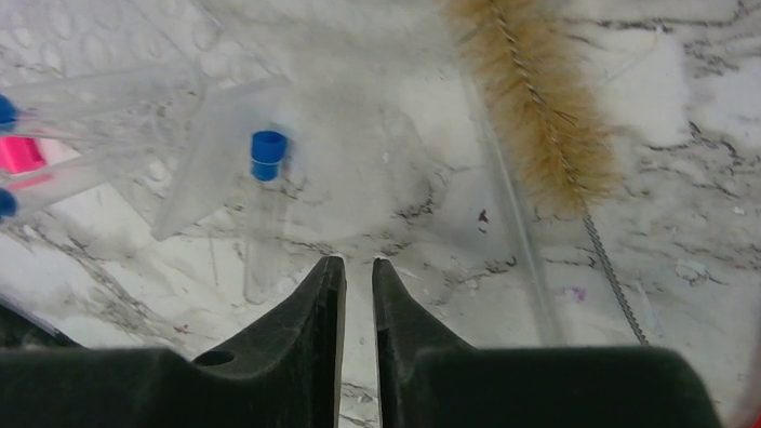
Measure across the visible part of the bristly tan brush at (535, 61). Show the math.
True size: about 2.5 cm
Endpoints: (482, 86), (569, 47)
Apparent size = sqrt((569 - 482)^2 + (86 - 47)^2) = 95 px
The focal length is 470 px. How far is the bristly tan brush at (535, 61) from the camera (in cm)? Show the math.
Depth = focal length * true size / apparent size = 470 * 2.5 / 95 = 12.4 cm
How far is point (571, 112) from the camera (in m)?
0.129
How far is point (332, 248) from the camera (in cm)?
19.3
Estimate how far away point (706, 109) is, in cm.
11.7
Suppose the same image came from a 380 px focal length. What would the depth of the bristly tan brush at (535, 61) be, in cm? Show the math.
Depth = focal length * true size / apparent size = 380 * 2.5 / 95 = 10.0 cm
